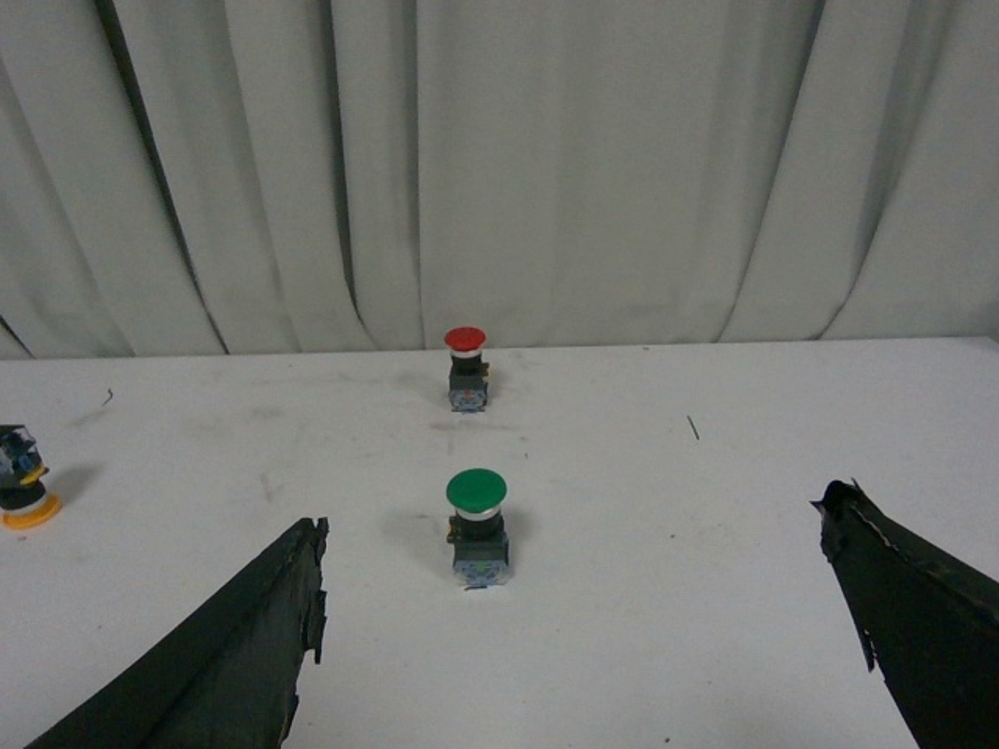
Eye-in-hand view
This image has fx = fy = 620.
Looking at this photo, what's the depth of the green button at [476, 490]? Measure in mm. Digits only.
383

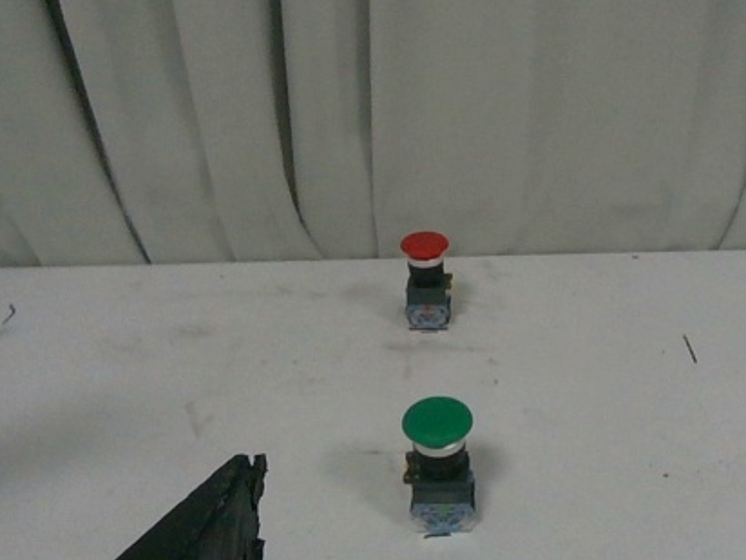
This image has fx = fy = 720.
Looking at this photo, what's the depth of the red-capped button at [426, 243]? Measure in mm. Digits only.
570

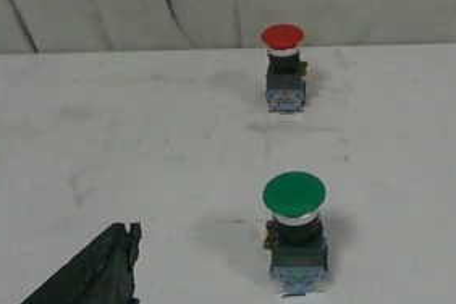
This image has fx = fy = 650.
Looking at this photo, what's the depth of the green button at [295, 194]? Measure in mm. Digits only.
382

